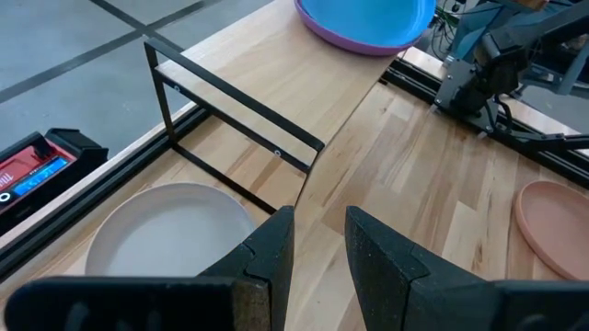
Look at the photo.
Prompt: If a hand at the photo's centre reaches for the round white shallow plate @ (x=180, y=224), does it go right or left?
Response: left

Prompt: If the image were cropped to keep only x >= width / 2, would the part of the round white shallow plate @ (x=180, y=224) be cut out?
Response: yes

